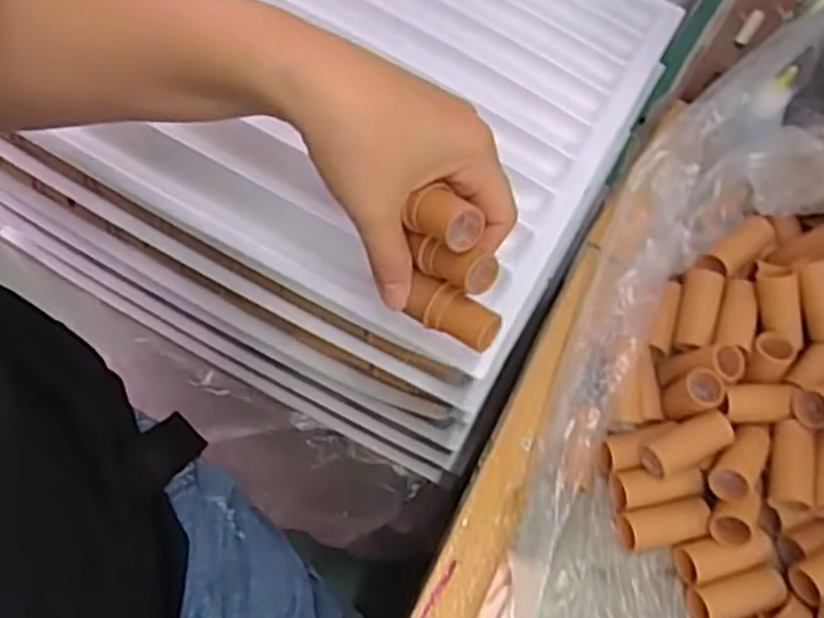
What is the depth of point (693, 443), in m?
0.387
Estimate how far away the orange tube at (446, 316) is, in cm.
35.5
